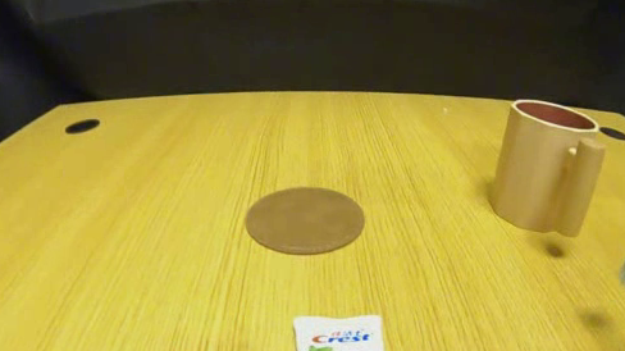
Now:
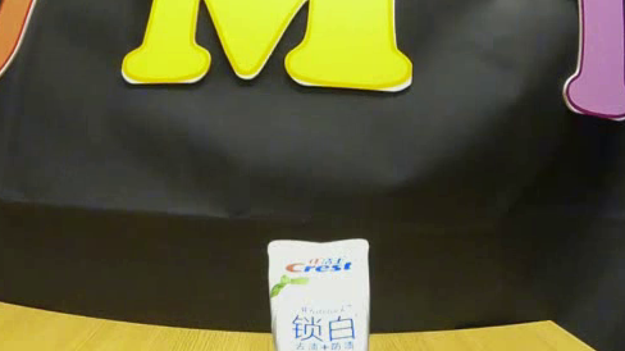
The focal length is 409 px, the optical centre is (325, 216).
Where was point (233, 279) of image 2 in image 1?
[395, 48]
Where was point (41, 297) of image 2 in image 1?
[222, 84]
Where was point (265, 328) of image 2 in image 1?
[418, 89]
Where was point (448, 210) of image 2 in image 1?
[548, 15]
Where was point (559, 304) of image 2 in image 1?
out of view
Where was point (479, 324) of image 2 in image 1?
[569, 108]
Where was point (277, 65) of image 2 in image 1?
out of view
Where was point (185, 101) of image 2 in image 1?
out of view
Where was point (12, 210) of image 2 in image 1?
[202, 10]
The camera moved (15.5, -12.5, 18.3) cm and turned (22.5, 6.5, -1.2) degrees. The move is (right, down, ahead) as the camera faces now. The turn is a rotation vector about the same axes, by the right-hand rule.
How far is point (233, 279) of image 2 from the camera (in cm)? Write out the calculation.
Same point in image 1: (395, 48)
Lens distortion: too large to triangulate
Depth ≈ 48.1 cm
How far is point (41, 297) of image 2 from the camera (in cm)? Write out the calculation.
Same point in image 1: (222, 84)
Lens distortion: too large to triangulate
Depth ≈ 45.6 cm
